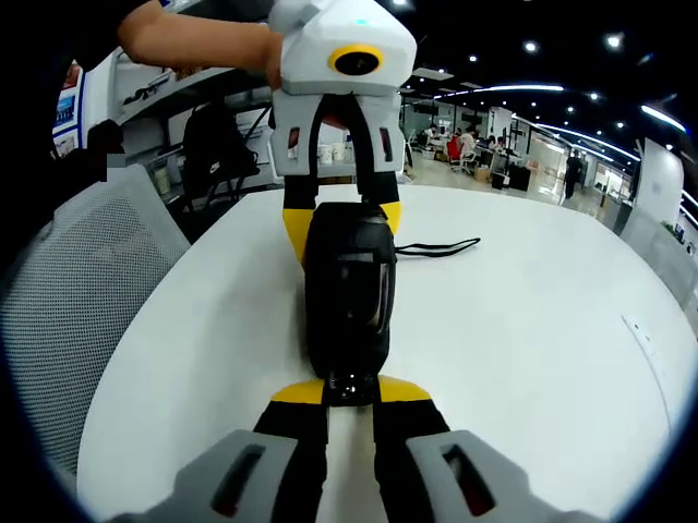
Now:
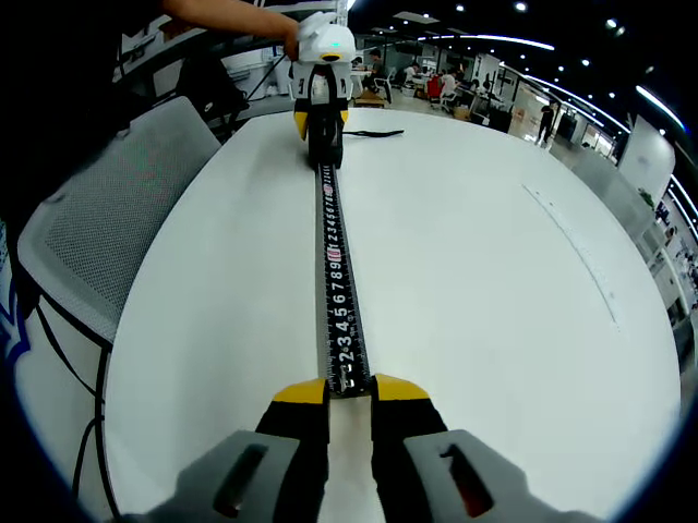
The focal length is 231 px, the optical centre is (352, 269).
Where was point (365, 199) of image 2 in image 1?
hidden
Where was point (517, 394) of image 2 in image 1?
out of view
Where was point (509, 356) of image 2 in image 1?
out of view
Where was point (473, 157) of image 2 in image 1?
[533, 233]
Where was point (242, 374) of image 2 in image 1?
out of view
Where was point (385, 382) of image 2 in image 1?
on the gripper
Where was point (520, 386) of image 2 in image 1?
out of view
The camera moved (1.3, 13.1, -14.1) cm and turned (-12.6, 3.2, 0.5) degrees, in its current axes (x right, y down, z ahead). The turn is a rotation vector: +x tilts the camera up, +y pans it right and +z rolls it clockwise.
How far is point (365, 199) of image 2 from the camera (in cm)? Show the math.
In image 1: hidden, so can't triangulate
Depth: about 27.9 cm
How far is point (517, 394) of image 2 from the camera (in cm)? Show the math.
In image 1: out of view, so can't triangulate
Depth: about 12.2 cm
